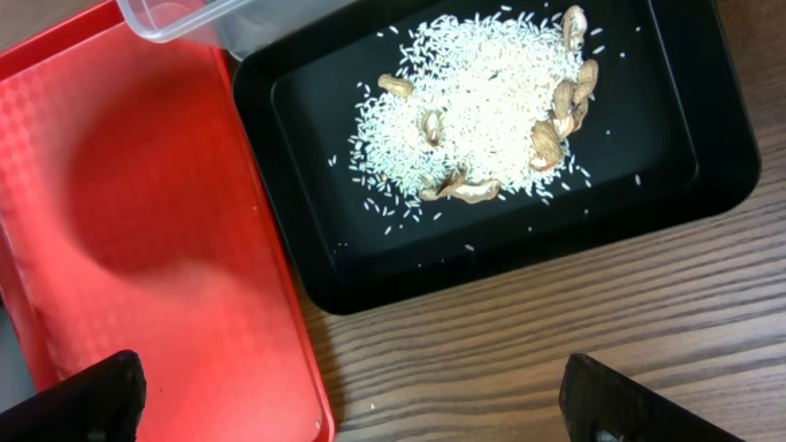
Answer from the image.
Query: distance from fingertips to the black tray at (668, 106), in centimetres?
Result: approx 27.2 cm
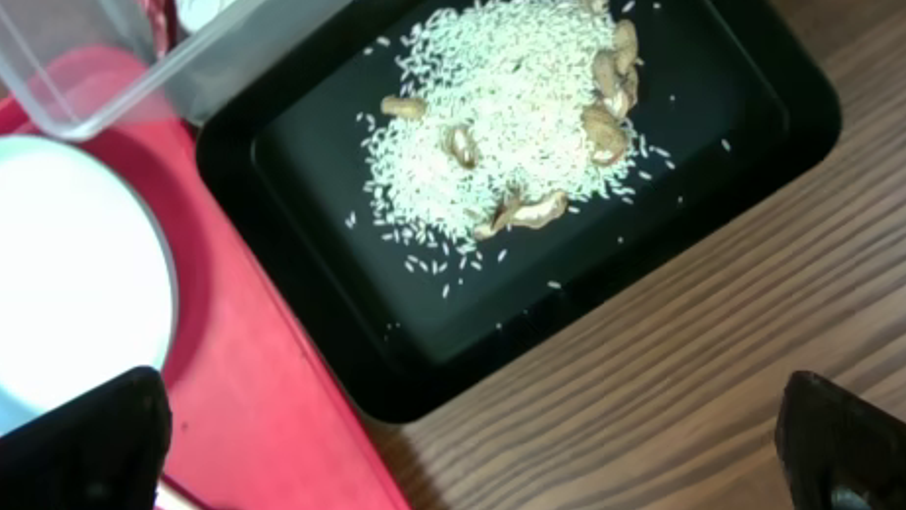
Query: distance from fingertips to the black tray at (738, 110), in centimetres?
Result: approx 26.3 cm
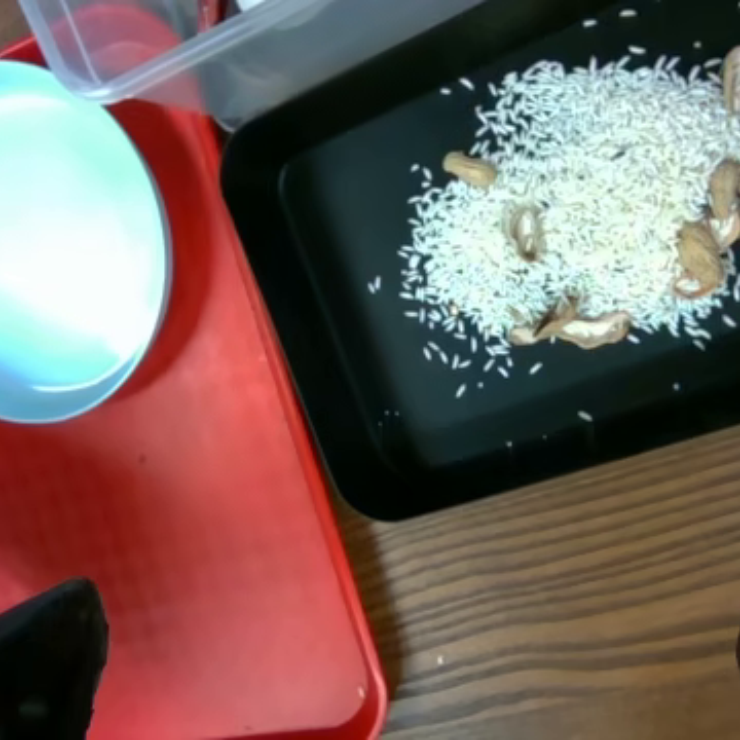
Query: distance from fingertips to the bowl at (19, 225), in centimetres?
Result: approx 35.9 cm
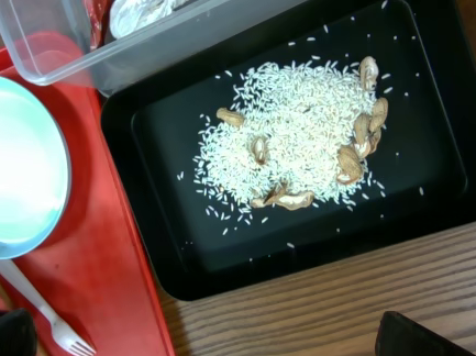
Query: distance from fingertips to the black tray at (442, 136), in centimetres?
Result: approx 26.9 cm
